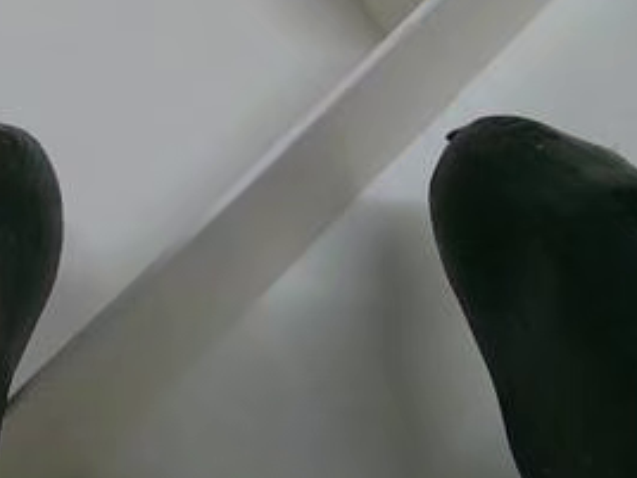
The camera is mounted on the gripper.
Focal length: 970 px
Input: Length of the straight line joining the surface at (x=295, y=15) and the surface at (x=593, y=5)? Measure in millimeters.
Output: Around 41 millimeters, point to point.
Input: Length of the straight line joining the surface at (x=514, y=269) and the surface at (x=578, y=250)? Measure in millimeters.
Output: Around 10 millimeters, point to point.
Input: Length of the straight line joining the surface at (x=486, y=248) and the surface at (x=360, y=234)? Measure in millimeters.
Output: Around 32 millimeters, point to point.
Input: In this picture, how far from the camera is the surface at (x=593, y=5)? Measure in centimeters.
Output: I'd estimate 13.5 centimeters.
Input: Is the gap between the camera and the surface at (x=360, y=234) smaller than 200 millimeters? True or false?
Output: True.
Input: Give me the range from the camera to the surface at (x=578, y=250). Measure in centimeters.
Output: 7.6 centimeters, roughly.
